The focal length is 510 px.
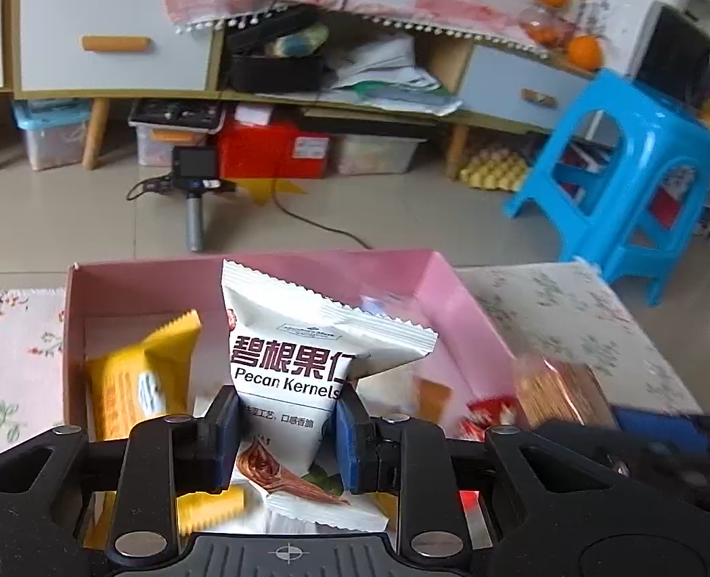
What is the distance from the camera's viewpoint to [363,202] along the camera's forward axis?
111.0 cm

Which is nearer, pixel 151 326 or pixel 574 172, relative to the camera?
pixel 151 326

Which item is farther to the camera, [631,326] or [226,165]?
[226,165]

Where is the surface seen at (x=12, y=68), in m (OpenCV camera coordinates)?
(-0.613, -0.405, 0.700)

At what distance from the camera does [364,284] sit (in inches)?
14.20

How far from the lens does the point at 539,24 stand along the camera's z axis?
1191 mm

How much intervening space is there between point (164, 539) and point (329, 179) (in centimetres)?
111.7

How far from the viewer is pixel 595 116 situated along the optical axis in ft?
4.105

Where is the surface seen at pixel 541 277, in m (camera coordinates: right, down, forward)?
(0.182, -0.010, 0.470)

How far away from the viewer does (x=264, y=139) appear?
1.005m

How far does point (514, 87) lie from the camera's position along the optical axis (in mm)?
1105

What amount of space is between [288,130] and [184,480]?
0.992 metres

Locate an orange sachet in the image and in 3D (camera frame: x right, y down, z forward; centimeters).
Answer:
[141, 384], at (-9.7, 4.5, 21.5)

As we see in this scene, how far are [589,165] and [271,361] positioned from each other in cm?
146.1

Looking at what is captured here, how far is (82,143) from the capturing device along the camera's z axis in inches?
35.87

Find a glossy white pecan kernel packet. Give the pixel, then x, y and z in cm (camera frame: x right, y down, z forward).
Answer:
(319,350), at (-1.0, 1.7, 13.7)

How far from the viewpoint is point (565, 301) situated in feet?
1.490

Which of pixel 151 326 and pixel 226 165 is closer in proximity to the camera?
pixel 151 326

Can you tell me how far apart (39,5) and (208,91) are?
0.371m

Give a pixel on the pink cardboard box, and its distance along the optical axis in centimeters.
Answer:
(147, 273), 28.1 centimeters
